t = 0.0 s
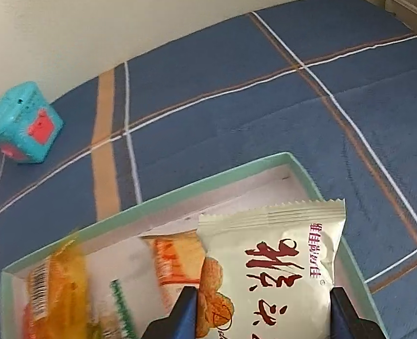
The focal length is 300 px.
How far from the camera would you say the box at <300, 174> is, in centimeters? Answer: 20.7
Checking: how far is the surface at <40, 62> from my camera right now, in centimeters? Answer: 38.5
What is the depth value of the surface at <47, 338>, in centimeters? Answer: 16.7
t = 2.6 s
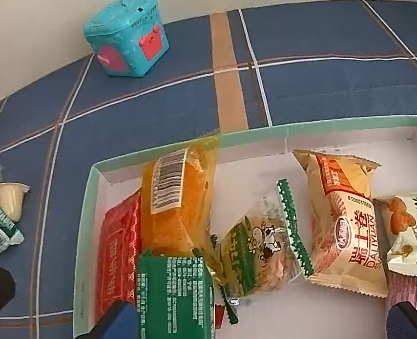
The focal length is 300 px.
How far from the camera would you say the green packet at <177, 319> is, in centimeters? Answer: 14.2
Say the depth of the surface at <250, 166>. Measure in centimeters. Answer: 24.9
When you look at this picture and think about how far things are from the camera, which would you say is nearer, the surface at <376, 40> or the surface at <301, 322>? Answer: surface at <301, 322>
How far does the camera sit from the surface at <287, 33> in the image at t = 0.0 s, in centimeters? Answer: 36.1
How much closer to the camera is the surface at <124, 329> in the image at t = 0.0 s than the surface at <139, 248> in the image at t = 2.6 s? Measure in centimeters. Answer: 4.1
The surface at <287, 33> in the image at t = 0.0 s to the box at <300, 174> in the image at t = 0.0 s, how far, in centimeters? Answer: 24.5
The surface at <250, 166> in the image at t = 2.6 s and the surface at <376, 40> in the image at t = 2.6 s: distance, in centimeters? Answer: 25.8
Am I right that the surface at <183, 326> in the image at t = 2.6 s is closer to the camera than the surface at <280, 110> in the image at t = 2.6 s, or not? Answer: Yes
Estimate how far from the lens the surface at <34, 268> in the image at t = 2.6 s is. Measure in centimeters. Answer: 25.0
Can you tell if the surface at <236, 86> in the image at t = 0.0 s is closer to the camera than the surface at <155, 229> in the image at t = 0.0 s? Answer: No
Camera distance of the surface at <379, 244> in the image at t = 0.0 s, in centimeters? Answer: 18.4
